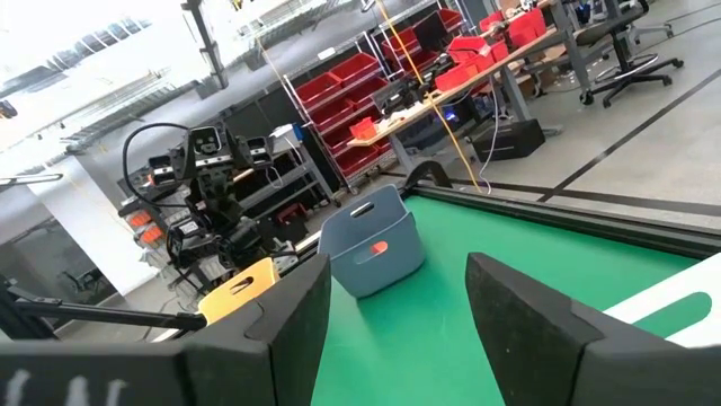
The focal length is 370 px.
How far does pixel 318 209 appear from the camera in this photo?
408.2 cm

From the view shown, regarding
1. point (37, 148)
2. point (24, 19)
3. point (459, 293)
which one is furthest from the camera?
point (37, 148)

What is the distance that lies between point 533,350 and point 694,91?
10.339ft

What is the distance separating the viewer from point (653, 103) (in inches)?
96.61

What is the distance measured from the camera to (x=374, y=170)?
410.6 cm

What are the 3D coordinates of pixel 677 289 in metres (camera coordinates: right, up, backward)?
(0.174, -0.047, -0.197)

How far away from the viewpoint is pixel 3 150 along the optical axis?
3.44 metres

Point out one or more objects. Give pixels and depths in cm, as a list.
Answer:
- table (423, 327): 38.7 cm

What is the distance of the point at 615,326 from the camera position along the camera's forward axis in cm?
6.2

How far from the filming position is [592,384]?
2.17 inches

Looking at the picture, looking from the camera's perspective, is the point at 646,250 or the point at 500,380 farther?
the point at 646,250

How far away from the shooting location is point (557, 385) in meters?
0.06

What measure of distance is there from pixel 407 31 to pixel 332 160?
1.53 metres

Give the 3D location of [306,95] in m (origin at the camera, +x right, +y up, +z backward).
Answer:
(-0.606, 1.199, -4.024)

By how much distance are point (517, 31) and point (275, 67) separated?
2644 millimetres

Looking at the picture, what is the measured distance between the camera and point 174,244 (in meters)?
0.81

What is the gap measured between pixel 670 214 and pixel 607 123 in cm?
131.6

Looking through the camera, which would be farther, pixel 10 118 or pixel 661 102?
pixel 10 118
